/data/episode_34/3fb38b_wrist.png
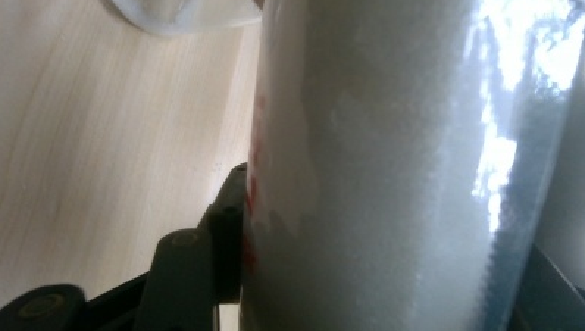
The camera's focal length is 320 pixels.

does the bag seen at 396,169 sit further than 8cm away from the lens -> nope
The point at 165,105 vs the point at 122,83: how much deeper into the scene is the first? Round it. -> 3cm
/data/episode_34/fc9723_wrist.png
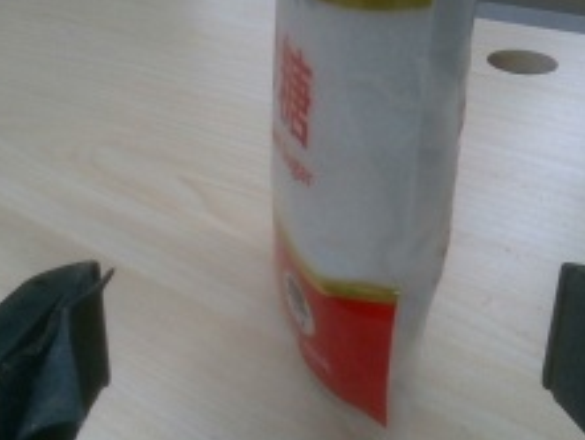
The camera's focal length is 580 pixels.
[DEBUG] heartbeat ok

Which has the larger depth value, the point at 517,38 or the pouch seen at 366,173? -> the point at 517,38
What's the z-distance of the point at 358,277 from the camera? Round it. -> 15cm
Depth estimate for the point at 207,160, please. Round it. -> 34cm
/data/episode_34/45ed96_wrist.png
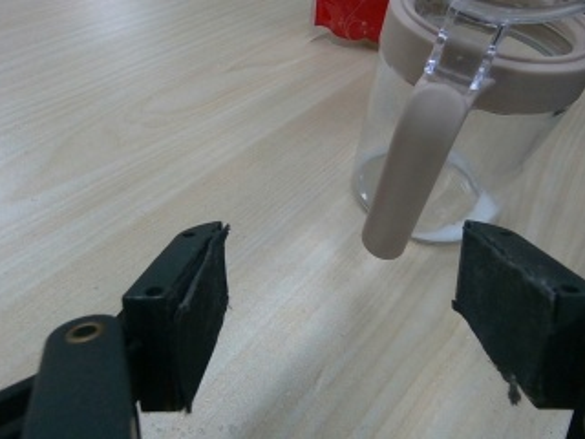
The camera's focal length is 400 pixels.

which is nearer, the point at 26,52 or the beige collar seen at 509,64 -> the beige collar seen at 509,64
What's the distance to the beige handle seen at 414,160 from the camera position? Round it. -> 12cm
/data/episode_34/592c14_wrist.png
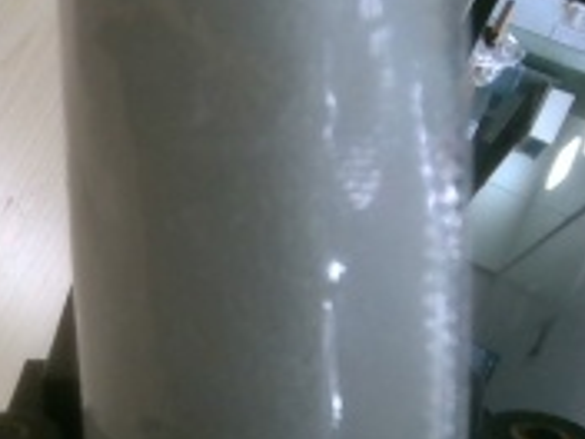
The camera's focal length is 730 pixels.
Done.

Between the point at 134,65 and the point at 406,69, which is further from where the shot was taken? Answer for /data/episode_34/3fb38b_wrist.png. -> the point at 134,65
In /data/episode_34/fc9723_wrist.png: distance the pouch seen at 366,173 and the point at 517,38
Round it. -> 41cm
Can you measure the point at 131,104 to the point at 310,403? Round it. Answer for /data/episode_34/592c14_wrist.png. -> 3cm
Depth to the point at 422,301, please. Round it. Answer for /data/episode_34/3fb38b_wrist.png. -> 6cm
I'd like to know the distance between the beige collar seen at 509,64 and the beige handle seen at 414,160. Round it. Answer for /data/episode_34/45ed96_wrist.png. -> 4cm
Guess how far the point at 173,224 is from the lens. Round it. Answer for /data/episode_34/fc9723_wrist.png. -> 29cm
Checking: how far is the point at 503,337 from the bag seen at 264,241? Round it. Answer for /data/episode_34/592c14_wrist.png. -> 390cm
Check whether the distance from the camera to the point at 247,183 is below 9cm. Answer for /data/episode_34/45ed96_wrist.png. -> nope
